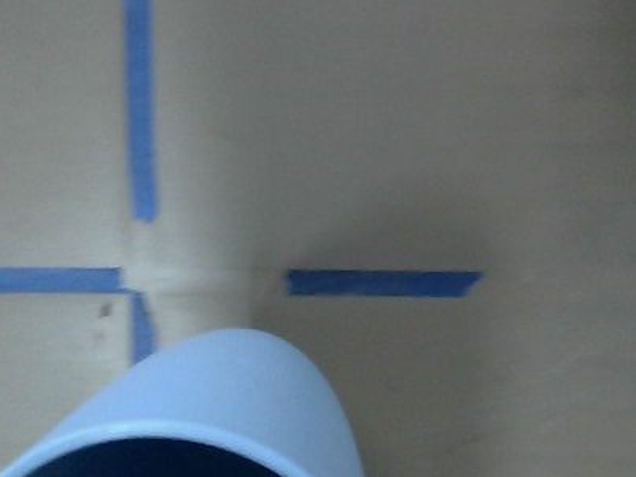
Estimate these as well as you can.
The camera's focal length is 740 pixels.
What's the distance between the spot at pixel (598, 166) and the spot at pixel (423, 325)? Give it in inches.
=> They're about 3.4 in apart.
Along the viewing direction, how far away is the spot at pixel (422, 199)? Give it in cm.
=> I'd say 27.1 cm.
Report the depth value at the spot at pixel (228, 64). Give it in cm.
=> 26.9 cm, roughly.
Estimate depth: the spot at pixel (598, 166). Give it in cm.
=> It's about 26.5 cm away.
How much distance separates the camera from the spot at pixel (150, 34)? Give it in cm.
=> 26.9 cm or so.
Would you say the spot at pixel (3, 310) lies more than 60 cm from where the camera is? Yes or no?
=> No
